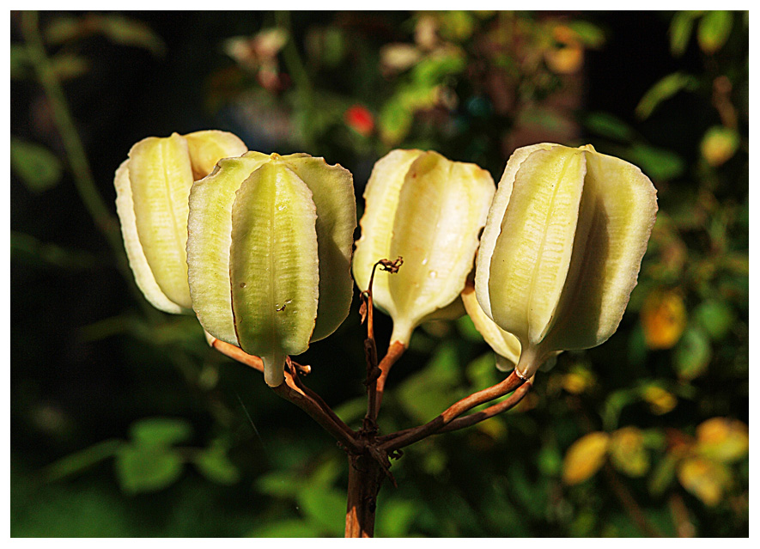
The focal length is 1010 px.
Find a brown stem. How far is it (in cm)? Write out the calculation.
Position in the image: (298, 397)
Endpoints: (214, 338), (363, 447)
Apparent size = sqrt((363 - 214)**2 + (447 - 338)**2) = 185 px
Actual size ~ 2.9 cm
Distance from the camera = focal length * actual size / apparent size = 1010 * 2.9 / 185 = 15.8 cm
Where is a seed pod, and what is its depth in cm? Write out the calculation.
Position in the image: (562, 248)
Endpoints: (523, 375), (592, 147)
Apparent size = sqrt((592 - 523)**2 + (375 - 147)**2) = 238 px
Actual size ~ 3.6 cm
Distance from the camera = focal length * actual size / apparent size = 1010 * 3.6 / 238 = 15.3 cm
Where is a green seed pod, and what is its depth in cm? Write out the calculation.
Position in the image: (271, 253)
Endpoints: (266, 381), (278, 155)
Apparent size = sqrt((278 - 266)**2 + (381 - 155)**2) = 226 px
Actual size ~ 3.4 cm
Distance from the camera = focal length * actual size / apparent size = 1010 * 3.4 / 226 = 15.2 cm
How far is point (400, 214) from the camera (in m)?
0.168
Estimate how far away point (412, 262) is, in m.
0.169
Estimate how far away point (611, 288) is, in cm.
15.5
